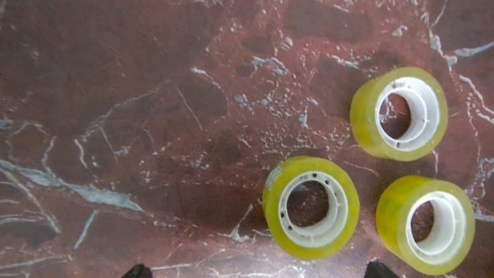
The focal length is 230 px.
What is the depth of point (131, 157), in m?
0.121
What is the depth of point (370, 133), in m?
0.115
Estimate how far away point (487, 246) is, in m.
0.142
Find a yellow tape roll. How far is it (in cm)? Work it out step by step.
Location: (411, 83)
Edges: (382, 76), (418, 158)
Size in pixels = sqrt((418 - 382)**2 + (158 - 76)**2) = 90 px
True size ~ 4.4 cm
Depth = focal length * true size / size in pixels = 230 * 4.4 / 90 = 11.2 cm
